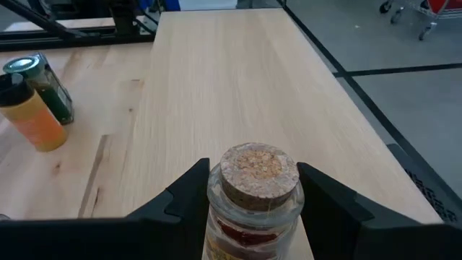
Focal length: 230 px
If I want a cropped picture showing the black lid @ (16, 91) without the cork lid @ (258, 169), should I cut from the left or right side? Right.
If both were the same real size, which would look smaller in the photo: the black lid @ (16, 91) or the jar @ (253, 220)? The black lid.
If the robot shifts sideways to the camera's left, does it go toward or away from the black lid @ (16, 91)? Toward.
